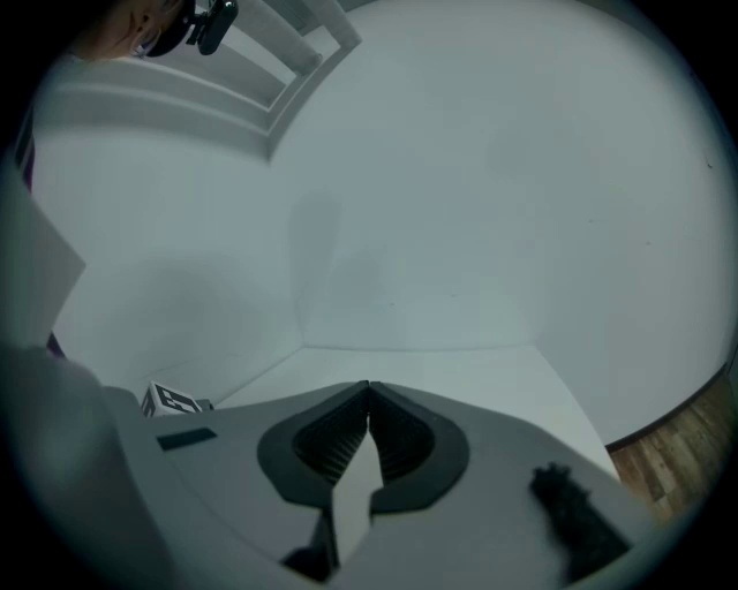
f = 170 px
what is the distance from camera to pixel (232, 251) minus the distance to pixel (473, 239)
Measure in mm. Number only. 92
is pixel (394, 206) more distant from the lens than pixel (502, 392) Yes
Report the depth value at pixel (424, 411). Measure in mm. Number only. 66
